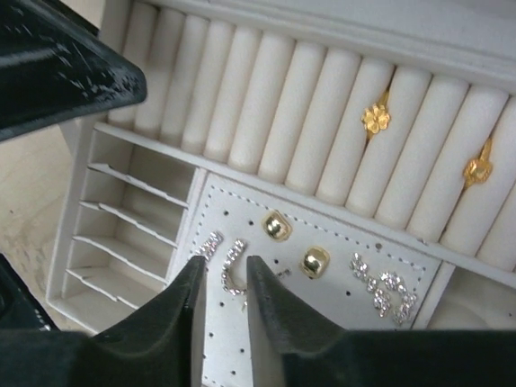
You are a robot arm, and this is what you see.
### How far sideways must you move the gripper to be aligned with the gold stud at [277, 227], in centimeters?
right by 2.1 centimeters

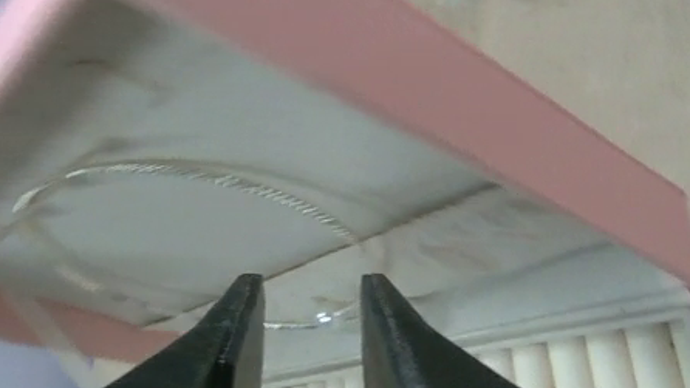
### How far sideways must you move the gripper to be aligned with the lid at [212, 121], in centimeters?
left by 2.2 centimeters

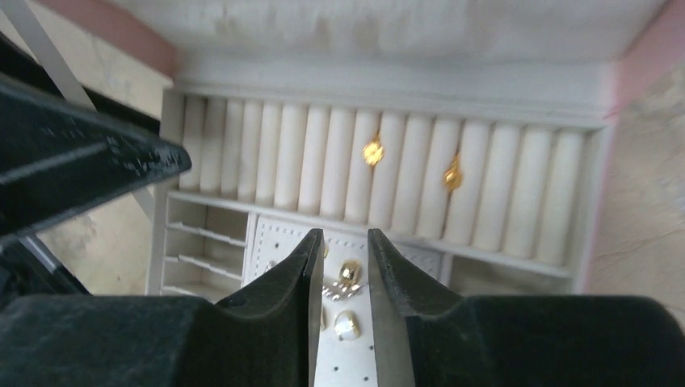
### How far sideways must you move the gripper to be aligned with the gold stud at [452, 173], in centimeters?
right by 5.1 centimeters

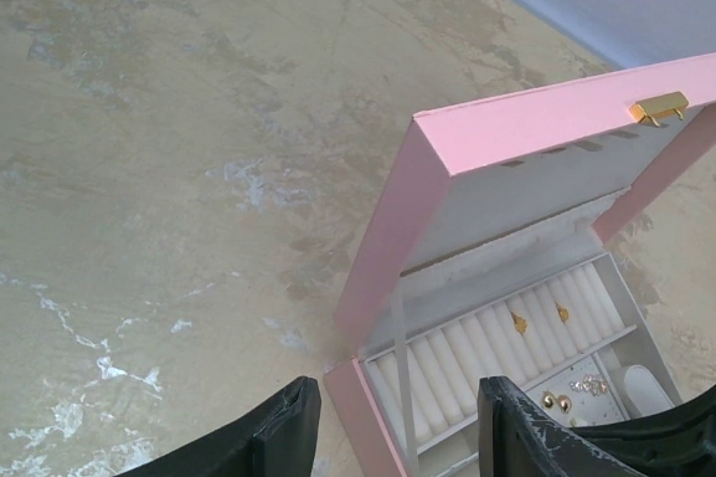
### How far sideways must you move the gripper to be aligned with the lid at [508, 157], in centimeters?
right by 3.4 centimeters

